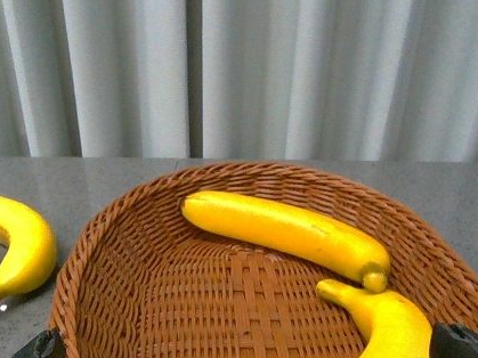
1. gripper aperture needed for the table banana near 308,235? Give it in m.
0.04
